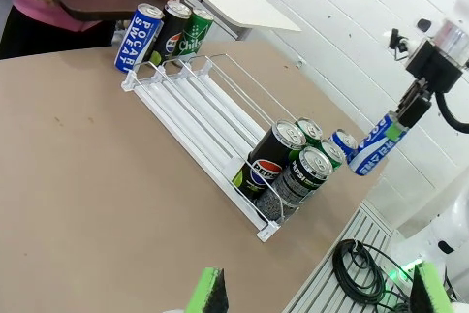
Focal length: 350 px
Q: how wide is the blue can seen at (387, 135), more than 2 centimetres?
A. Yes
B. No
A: A
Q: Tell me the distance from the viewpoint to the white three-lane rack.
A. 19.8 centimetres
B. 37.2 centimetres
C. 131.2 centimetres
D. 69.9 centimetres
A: D
